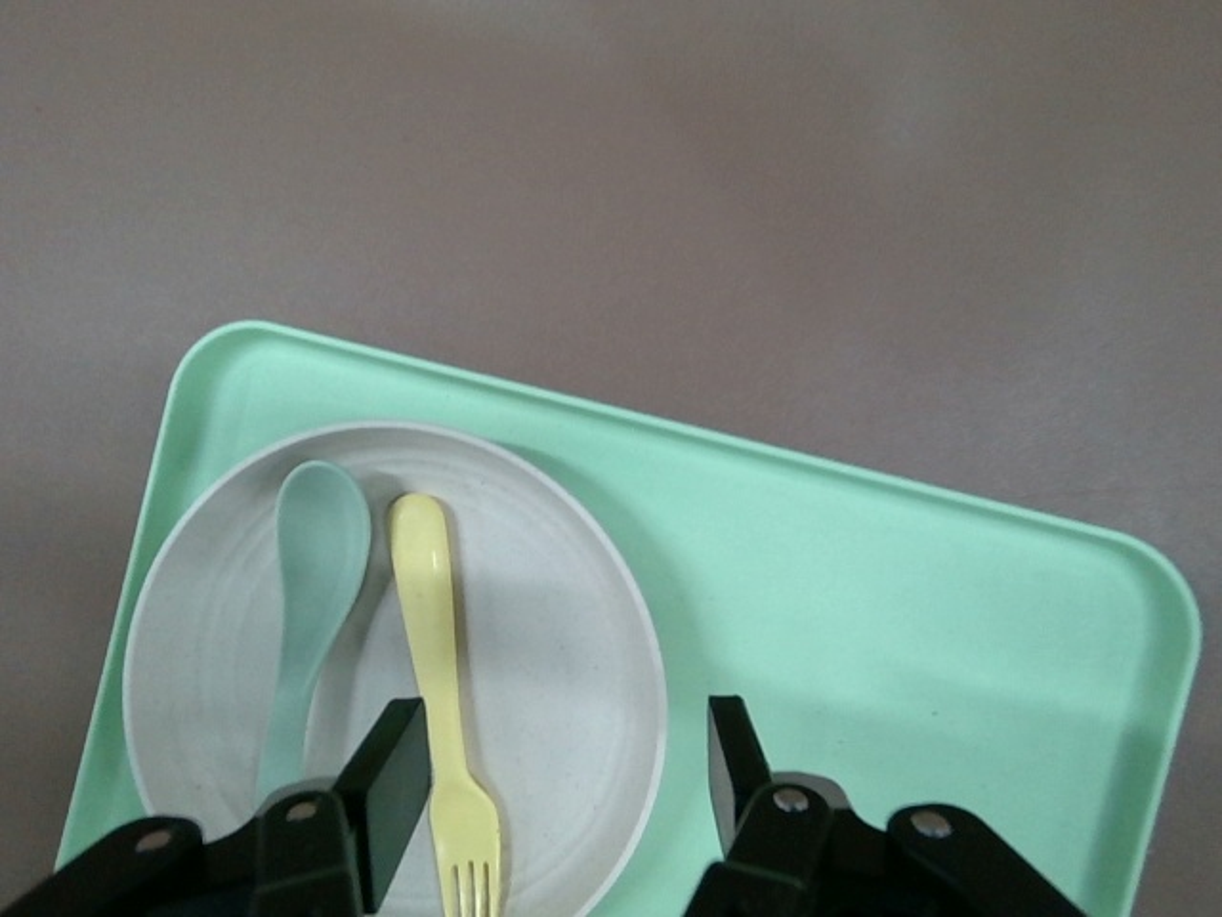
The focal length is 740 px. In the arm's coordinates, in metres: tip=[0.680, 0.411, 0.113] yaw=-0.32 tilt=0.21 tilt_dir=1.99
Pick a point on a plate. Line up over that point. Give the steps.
Plate: pixel (562, 679)
Going straight down, the gripper lands at: (622, 639)
Error right in the picture ≈ -0.024 m
Error up in the picture ≈ -0.016 m
Picture right, in the arm's axes = (cos(yaw), sin(yaw)) = (cos(-0.32), sin(-0.32)) = (0.949, -0.315)
Picture up, in the arm's axes = (-sin(yaw), cos(yaw)) = (0.315, 0.949)
Move = error right × picture right + error up × picture up = -0.024 × (0.949, -0.315) + (-0.016) × (0.315, 0.949) = (-0.028, -0.008) m
New position = tip + move = (0.680, 0.411) + (-0.028, -0.008) = (0.652, 0.403) m
Length of the move = √((-0.028)² + (-0.008)²) = 0.029 m
Already lined up (within 0.02 m)? 0.029 ≥ 0.02, so no
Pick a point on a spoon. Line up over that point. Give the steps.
Spoon: pixel (325, 530)
Going straight down, the gripper lands at: (622, 639)
Error right in the picture ≈ -0.110 m
Error up in the picture ≈ 0.040 m
Picture right, in the arm's axes = (cos(yaw), sin(yaw)) = (cos(-0.32), sin(-0.32)) = (0.949, -0.315)
Picture up, in the arm's axes = (-sin(yaw), cos(yaw)) = (0.315, 0.949)
Move = error right × picture right + error up × picture up = -0.110 × (0.949, -0.315) + 0.040 × (0.315, 0.949) = (-0.092, 0.073) m
New position = tip + move = (0.680, 0.411) + (-0.092, 0.073) = (0.588, 0.484) m
Length of the move = √((-0.092)² + 0.073²) = 0.117 m
Already lined up (within 0.02 m)? 0.117 ≥ 0.02, so no
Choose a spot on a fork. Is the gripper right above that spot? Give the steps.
Fork: pixel (464, 816)
Going straight down, the gripper lands at: (622, 639)
Error right in the picture ≈ -0.060 m
Error up in the picture ≈ -0.065 m
Picture right, in the arm's axes = (cos(yaw), sin(yaw)) = (cos(-0.32), sin(-0.32)) = (0.949, -0.315)
Picture up, in the arm's axes = (-sin(yaw), cos(yaw)) = (0.315, 0.949)
Move = error right × picture right + error up × picture up = -0.060 × (0.949, -0.315) + (-0.065) × (0.315, 0.949) = (-0.077, -0.043) m
New position = tip + move = (0.680, 0.411) + (-0.077, -0.043) = (0.603, 0.368) m
Length of the move = √((-0.077)² + (-0.043)²) = 0.088 m
Lined up (within 0.02 m)? 0.088 ≥ 0.02, so no
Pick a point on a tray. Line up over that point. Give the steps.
Tray: pixel (927, 644)
Going straight down, the gripper lands at: (622, 639)
Error right in the picture ≈ 0.107 m
Error up in the picture ≈ -0.004 m
Picture right, in the arm's axes = (cos(yaw), sin(yaw)) = (cos(-0.32), sin(-0.32)) = (0.949, -0.315)
Picture up, in the arm's axes = (-sin(yaw), cos(yaw)) = (0.315, 0.949)
Move = error right × picture right + error up × picture up = 0.107 × (0.949, -0.315) + (-0.004) × (0.315, 0.949) = (0.100, -0.038) m
New position = tip + move = (0.680, 0.411) + (0.100, -0.038) = (0.780, 0.373) m
Length of the move = √(0.100² + (-0.038)²) = 0.107 m
Already lined up (within 0.02 m)? 0.107 ≥ 0.02, so no
